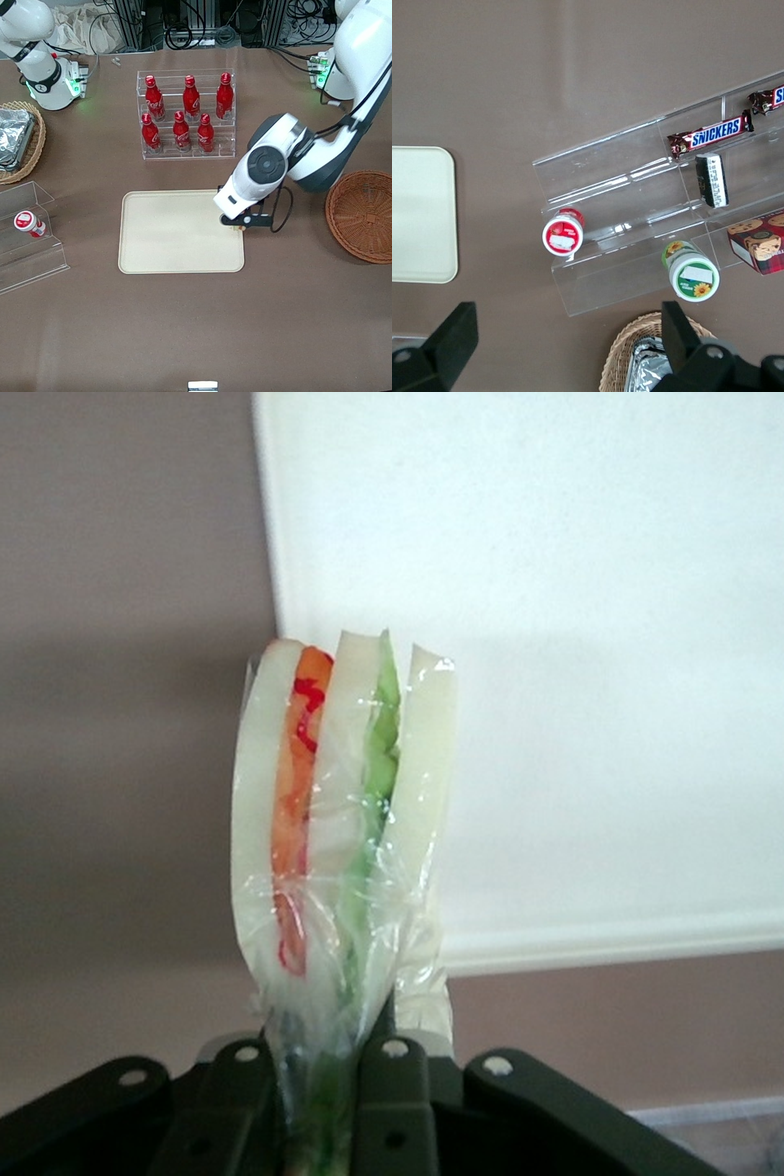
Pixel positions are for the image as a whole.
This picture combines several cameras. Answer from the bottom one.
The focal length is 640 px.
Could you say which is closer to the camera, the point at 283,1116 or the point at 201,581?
the point at 283,1116

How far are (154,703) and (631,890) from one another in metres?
0.233

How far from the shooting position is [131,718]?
26.7 cm

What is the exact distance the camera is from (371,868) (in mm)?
135

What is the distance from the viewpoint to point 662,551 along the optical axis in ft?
0.821

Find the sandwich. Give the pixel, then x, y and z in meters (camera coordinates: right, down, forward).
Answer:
(334, 832), at (-0.012, 0.010, 0.137)

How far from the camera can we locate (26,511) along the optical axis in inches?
9.46

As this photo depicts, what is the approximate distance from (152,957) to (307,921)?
0.208 meters

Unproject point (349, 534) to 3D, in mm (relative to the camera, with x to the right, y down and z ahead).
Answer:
(-16, -96, 245)

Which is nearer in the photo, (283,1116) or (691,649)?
(283,1116)

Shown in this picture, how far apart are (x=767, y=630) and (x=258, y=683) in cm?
22.3

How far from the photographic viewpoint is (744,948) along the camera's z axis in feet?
1.038

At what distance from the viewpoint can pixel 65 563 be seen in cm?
24.6

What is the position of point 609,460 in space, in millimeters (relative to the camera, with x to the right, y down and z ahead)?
(83, -124, 238)

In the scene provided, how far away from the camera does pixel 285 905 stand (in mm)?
132

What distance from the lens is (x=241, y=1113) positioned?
0.305 ft

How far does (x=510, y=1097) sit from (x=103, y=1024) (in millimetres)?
280

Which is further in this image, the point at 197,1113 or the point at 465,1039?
the point at 465,1039
